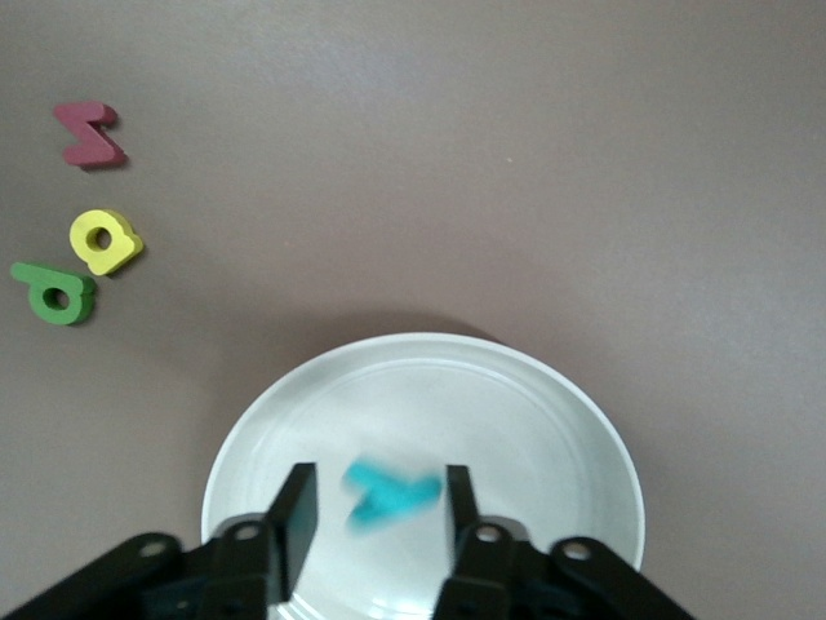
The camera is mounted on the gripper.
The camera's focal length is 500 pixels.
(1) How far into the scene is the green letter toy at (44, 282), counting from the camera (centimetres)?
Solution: Its depth is about 22.0 cm.
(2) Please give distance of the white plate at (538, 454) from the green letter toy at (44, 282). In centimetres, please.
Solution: That's roughly 23.8 cm.
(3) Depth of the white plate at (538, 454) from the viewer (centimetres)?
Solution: That's 23.5 cm.
